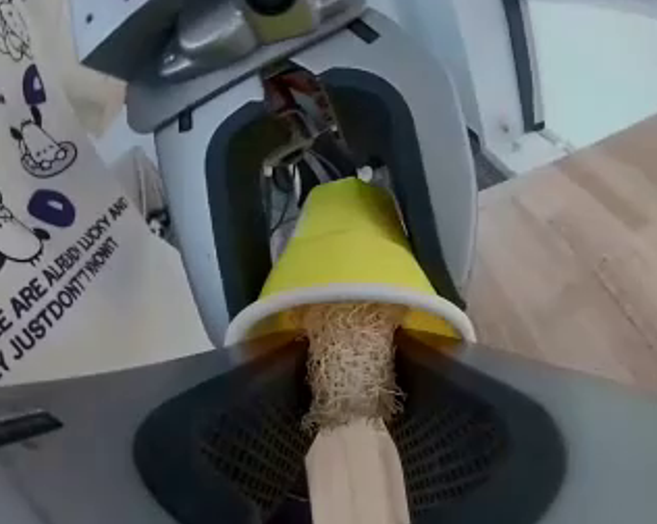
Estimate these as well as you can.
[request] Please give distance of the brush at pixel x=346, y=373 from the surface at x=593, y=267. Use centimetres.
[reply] 29.9 centimetres.
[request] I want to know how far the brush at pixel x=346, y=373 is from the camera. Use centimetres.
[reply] 7.7 centimetres.
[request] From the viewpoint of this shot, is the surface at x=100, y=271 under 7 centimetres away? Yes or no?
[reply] No.
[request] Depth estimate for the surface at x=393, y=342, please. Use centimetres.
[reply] 8.1 centimetres.
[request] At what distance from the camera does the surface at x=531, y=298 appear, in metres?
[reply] 0.266 metres.
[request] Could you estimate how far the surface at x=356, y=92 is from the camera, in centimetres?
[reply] 10.6 centimetres.
